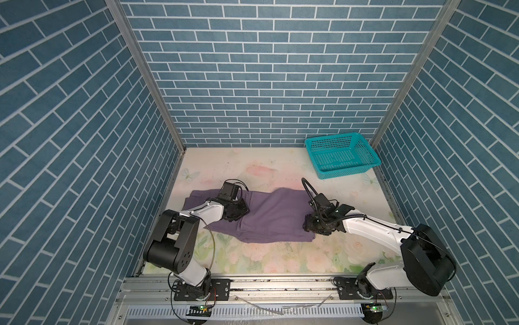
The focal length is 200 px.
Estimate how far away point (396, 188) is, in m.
1.050
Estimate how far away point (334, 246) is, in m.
0.862
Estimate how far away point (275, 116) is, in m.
1.097
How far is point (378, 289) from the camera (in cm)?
62.5
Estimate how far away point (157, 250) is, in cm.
45.6
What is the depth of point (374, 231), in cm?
52.2
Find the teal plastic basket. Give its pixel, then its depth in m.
(333, 155), 1.199 m
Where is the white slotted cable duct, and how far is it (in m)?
(327, 310), 0.713 m
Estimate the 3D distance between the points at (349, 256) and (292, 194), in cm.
36.2
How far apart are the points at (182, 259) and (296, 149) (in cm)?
93.1
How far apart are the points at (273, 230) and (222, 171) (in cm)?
44.1
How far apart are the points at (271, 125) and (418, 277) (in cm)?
90.5
